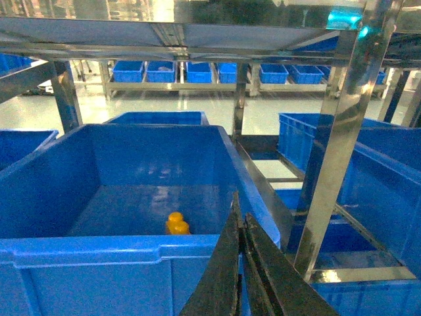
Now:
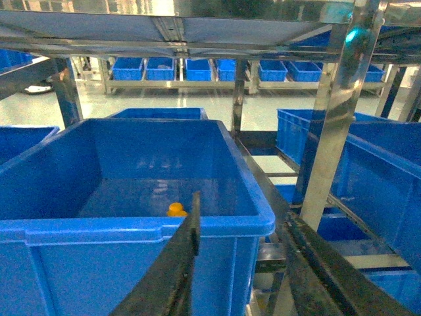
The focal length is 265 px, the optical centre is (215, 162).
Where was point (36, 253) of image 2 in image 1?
[27, 275]
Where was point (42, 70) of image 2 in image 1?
[40, 73]
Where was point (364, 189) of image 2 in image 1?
[369, 197]
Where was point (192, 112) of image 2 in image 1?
[192, 116]
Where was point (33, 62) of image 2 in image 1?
[31, 65]
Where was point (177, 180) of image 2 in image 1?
[177, 187]
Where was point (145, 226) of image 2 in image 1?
[143, 246]
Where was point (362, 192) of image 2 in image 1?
[366, 201]
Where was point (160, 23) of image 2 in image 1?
[160, 29]
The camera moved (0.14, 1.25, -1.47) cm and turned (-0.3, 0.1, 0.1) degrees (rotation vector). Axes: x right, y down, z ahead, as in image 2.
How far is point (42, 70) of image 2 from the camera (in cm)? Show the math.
Match in image 1: (40, 73)
Lens distortion: small
With the camera's turn undone = (40, 73) rotated by (0.3, -0.1, -0.1) degrees = (39, 72)
Parallax in x = 39 - 42 = -3 px, too small to triangulate
Depth by eye: about 85.7 cm
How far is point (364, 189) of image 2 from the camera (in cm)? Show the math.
Match in image 1: (369, 197)
Lens distortion: small
With the camera's turn undone = (369, 197) rotated by (0.3, -0.1, -0.1) degrees = (368, 195)
Parallax in y = 195 - 189 = 6 px, too small to triangulate
Depth by eye: about 56.6 cm
